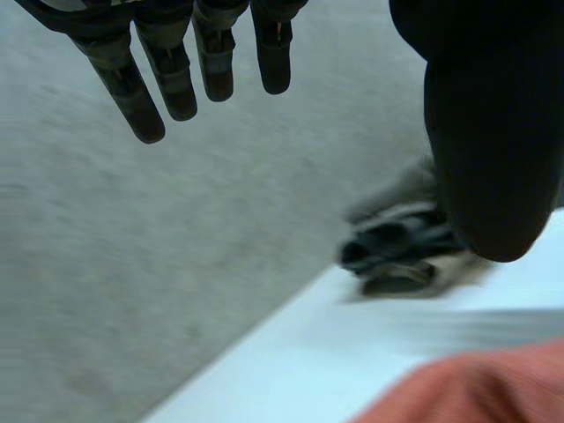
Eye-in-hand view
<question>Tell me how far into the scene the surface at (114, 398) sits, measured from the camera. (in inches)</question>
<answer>21.5</answer>
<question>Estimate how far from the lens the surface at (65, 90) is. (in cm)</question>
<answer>61.6</answer>
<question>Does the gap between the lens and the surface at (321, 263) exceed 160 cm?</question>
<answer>no</answer>
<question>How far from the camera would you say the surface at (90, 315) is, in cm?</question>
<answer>55.5</answer>
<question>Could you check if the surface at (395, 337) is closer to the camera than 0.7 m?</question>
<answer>yes</answer>
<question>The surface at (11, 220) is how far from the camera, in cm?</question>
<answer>52.2</answer>
